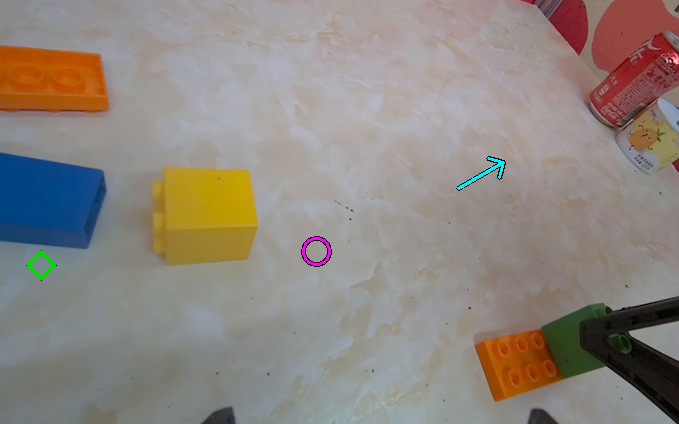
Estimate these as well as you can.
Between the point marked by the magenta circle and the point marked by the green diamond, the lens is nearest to the point marked by the green diamond.
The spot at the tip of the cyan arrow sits three hundred forty-eight millimetres from the camera.
